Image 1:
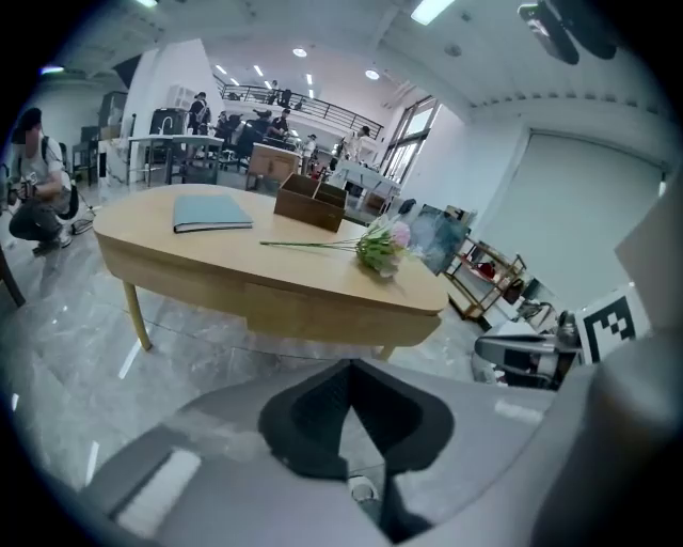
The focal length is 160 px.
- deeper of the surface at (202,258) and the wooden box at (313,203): the wooden box at (313,203)
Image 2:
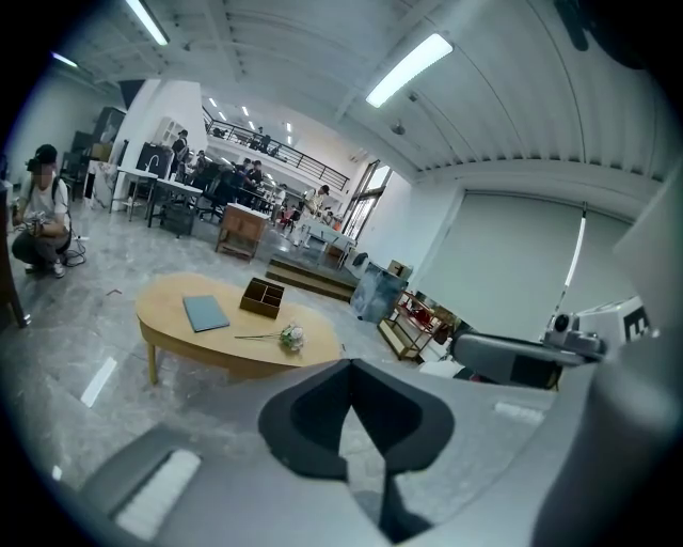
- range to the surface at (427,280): 2.31 m
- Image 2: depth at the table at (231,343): 0.50 m
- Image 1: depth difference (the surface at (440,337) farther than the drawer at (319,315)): 0.73 m
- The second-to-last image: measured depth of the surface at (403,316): 0.29 m
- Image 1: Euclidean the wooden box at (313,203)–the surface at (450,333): 1.27 m
